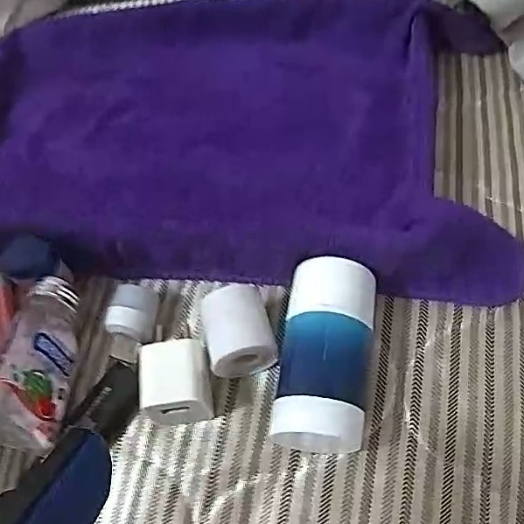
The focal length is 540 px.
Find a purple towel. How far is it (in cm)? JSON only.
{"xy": [196, 140], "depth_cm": 30.7}
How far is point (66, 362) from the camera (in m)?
0.22
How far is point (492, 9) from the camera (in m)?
0.27
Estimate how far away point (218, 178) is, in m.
0.29
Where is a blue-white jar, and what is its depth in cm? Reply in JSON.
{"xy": [322, 388], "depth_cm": 19.8}
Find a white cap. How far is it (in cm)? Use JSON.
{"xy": [327, 282], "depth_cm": 21.9}
